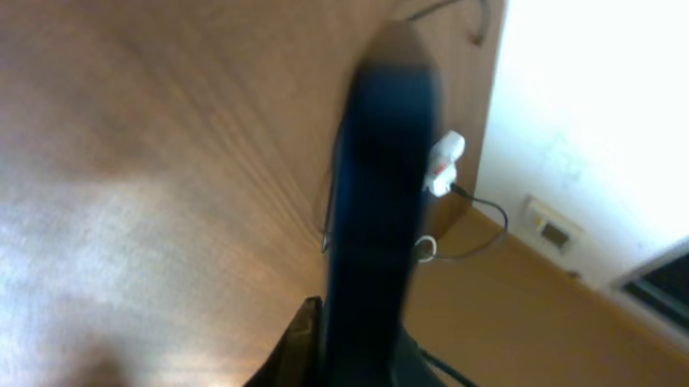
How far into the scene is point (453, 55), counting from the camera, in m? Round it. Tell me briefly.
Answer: The estimated depth of point (453, 55) from the camera is 0.47 m.
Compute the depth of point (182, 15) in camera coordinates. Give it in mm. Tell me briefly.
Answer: Point (182, 15) has a depth from the camera of 223 mm.
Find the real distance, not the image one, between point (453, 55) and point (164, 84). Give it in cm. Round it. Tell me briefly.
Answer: The segment joining point (453, 55) and point (164, 84) has a length of 37 cm.
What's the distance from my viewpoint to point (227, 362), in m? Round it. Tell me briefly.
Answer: Point (227, 362) appears at a camera distance of 0.56 m.
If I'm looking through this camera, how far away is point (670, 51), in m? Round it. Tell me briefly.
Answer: The depth of point (670, 51) is 0.38 m.
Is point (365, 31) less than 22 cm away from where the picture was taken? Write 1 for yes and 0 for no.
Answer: 0
